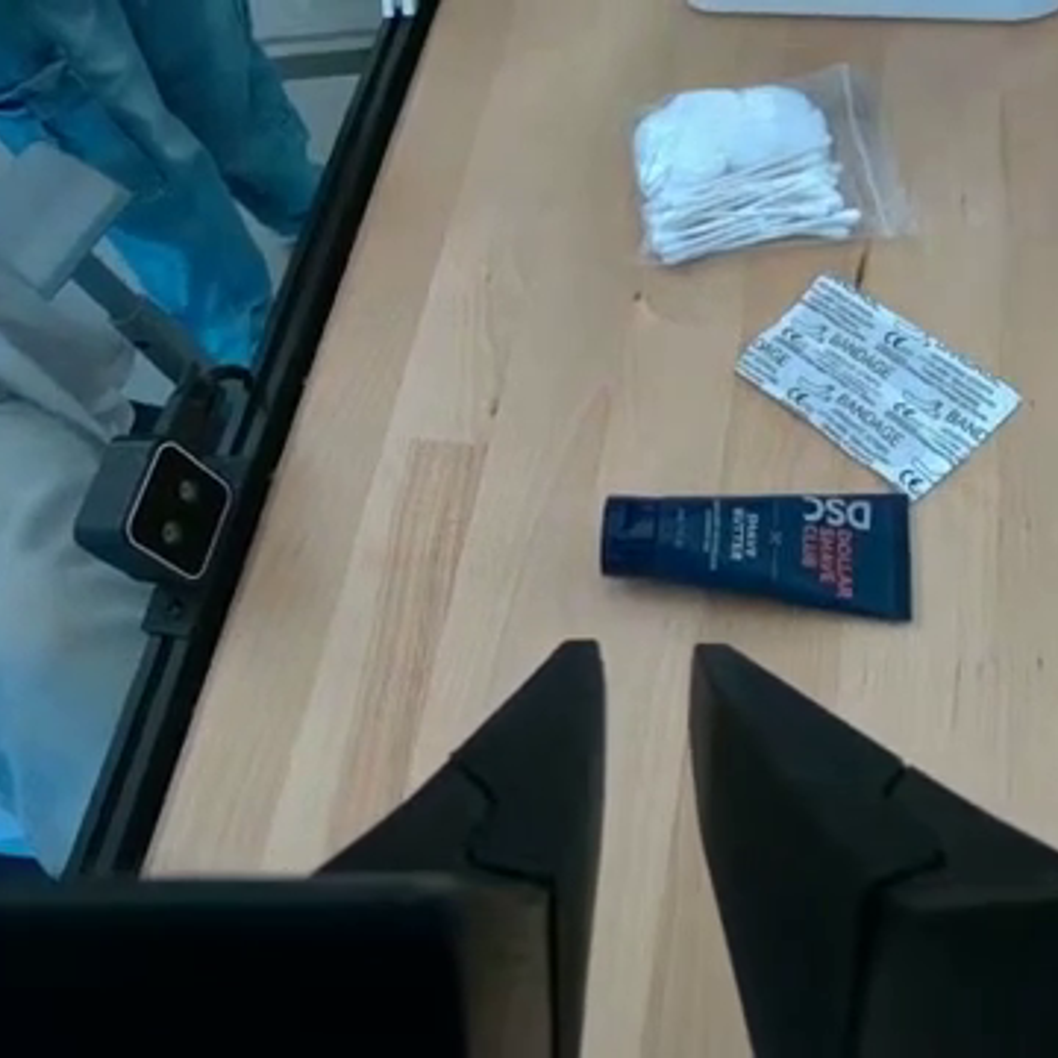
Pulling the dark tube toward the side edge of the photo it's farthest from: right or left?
Left
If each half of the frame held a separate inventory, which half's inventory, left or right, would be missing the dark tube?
Left
